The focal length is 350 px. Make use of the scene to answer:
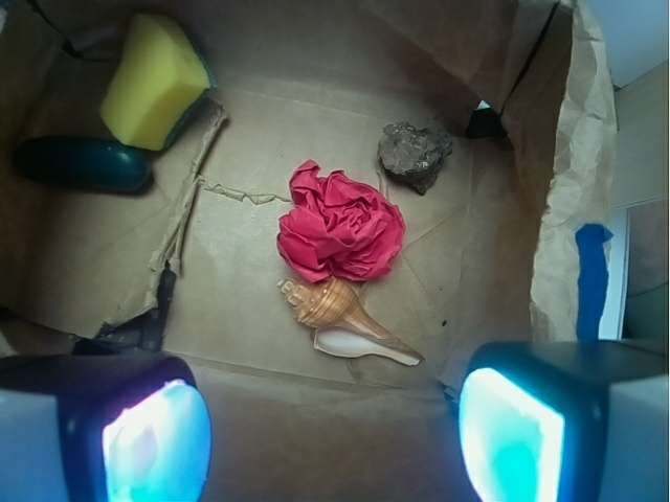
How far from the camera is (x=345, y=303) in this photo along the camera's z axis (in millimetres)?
162

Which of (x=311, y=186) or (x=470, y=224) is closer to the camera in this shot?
(x=311, y=186)

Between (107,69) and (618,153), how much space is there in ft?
0.999

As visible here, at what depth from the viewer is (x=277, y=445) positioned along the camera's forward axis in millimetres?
161

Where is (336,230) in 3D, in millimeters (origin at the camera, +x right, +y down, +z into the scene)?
(7, -10, 140)

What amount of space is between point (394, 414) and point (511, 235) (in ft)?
0.373

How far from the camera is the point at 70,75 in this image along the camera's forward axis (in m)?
0.179

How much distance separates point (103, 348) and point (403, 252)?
0.165 meters

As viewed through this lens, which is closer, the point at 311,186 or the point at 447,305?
the point at 311,186

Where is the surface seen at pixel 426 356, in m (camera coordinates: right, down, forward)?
(0.060, 0.056, 0.191)

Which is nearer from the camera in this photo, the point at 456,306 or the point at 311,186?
the point at 311,186

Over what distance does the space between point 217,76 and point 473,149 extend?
0.509ft

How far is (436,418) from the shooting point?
6.60 inches

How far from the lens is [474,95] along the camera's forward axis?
19.0 cm

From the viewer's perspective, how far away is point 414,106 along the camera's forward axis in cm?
20.1

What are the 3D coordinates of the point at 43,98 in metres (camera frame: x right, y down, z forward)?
(-0.150, -0.085, 0.172)

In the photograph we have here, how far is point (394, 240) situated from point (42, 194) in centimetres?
19.1

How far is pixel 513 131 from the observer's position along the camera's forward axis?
0.150 m

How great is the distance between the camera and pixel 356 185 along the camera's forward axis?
171 millimetres

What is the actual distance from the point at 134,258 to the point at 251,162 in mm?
81

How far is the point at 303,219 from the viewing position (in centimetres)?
13.9
